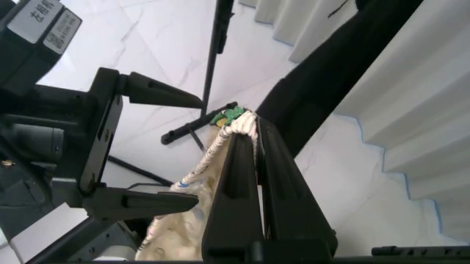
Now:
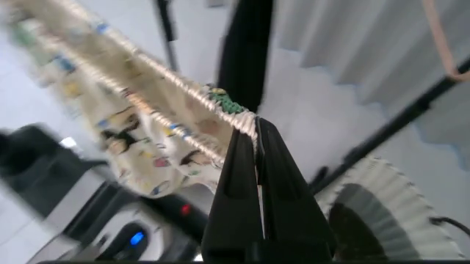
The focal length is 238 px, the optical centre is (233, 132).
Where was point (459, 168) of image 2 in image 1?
out of view
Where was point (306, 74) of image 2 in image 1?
[336, 122]
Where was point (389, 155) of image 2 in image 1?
[401, 235]
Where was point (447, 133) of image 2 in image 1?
out of view
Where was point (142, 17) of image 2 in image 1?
[185, 11]
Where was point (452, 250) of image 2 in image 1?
out of view
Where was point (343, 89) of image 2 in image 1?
[370, 149]
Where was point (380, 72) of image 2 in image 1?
[417, 148]
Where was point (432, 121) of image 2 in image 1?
[456, 214]
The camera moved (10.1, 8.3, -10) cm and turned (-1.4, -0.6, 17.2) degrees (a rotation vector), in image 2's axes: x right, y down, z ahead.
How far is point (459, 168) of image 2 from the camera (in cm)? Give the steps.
Same point in image 1: out of view, so can't triangulate
Depth ≈ 112.3 cm
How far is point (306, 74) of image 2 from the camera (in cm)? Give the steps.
Same point in image 1: (336, 122)
Lens distortion: small
Corrected for the turn = (336, 122) rotated by (1.4, 0.6, -17.2) degrees = (331, 86)
Shift in x = 331 - 306 = 25 px
Pixels from centre = 331 - 233 = 98 px
Depth = (focal length × move right - pixels from centre × move ahead) / shift = (238 × 10.1 - 98 × (-10)) / 25 = (2403.8 - (-980)) / 25 = 3383.8 / 25 = 135.4 cm
